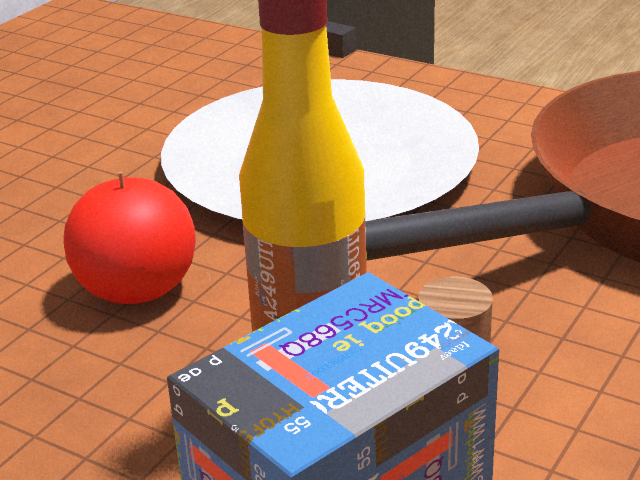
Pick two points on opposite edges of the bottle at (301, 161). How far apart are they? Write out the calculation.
Real span ≈ 5.6 cm
Edges: (241, 167), (359, 157)
Apparent span = √((359 - 241)² + (167 - 157)²) = 118 px
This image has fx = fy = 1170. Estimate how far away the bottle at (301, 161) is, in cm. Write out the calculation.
Depth = focal length × real span / apparent span = 1170 × 5.6 / 118 = 55.5 cm
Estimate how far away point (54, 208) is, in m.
0.816
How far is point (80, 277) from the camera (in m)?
0.687
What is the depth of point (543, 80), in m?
2.595
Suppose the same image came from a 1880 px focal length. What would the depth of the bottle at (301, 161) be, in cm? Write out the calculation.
Depth = focal length × real span / apparent span = 1880 × 5.6 / 118 = 89.2 cm
